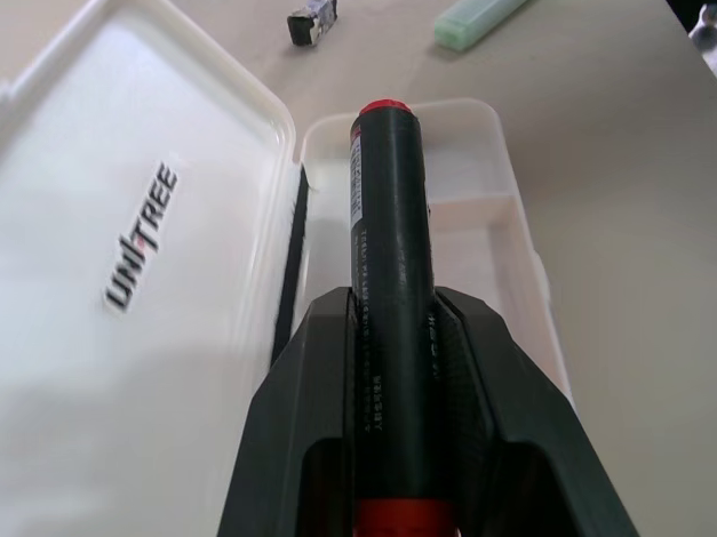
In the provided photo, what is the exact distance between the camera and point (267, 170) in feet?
0.62

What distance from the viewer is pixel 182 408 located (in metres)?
0.12

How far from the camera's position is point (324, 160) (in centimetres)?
20.9

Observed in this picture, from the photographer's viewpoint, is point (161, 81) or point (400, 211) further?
point (161, 81)

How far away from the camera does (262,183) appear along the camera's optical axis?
18.3 centimetres

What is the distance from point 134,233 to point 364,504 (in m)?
0.10

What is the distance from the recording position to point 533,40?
0.816ft

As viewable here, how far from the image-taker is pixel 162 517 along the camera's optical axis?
107 mm

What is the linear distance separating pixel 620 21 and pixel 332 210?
19.9 cm

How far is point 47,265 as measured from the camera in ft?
0.36

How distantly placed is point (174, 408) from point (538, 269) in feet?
0.37

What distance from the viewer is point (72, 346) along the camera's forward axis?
0.350 ft

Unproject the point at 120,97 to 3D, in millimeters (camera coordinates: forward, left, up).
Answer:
(145, 77, 55)

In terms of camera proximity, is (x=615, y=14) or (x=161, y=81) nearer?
(x=161, y=81)

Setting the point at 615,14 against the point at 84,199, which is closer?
the point at 84,199

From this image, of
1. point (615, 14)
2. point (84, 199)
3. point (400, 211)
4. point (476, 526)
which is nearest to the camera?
point (476, 526)

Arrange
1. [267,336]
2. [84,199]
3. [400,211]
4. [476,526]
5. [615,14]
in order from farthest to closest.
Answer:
1. [615,14]
2. [267,336]
3. [84,199]
4. [400,211]
5. [476,526]

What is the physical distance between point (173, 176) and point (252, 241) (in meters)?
0.04

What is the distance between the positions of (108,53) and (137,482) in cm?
13.2

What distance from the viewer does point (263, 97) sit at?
199mm

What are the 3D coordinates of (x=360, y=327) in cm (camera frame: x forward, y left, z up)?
(8.8, 0.0, -1.2)

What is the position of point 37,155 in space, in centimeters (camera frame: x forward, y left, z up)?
(11.7, 8.4, 3.0)

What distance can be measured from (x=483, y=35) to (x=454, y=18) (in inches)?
0.76
